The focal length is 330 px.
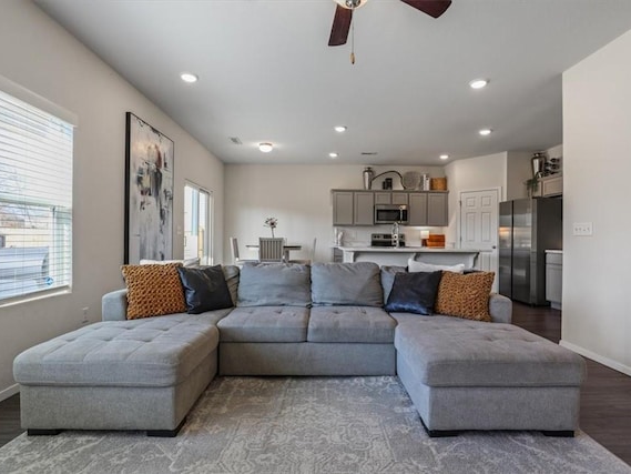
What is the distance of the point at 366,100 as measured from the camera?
153 inches

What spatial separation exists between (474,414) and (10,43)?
11.8 feet

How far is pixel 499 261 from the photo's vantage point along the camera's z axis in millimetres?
6109

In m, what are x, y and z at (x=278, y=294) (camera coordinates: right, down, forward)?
(-0.34, 0.53, 3.02)

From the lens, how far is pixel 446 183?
23.6ft

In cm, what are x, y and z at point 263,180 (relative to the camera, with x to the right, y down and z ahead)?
(-117, -126, 733)

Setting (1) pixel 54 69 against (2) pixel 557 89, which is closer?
(1) pixel 54 69

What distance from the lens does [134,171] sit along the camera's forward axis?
345cm

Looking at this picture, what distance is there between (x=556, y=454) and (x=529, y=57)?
3.07m

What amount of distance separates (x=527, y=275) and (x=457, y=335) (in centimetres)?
410

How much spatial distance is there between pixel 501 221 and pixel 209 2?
5786 mm

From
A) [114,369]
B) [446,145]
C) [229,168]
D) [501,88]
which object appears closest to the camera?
[114,369]

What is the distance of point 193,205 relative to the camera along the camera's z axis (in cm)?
594

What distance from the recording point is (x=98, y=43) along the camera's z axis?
2.76 m

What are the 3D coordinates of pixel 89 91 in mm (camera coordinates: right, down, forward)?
(-1968, -1263, 2843)

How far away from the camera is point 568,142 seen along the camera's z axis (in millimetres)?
3233

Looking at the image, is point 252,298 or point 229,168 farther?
point 229,168

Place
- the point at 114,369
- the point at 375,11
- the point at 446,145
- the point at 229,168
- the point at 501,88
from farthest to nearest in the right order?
1. the point at 229,168
2. the point at 446,145
3. the point at 501,88
4. the point at 375,11
5. the point at 114,369

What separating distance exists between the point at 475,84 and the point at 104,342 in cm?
398

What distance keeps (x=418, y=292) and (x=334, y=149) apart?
3.98 m

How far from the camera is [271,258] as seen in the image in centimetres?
528

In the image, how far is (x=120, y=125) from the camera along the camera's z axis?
329 centimetres

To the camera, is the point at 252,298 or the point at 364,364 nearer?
the point at 364,364
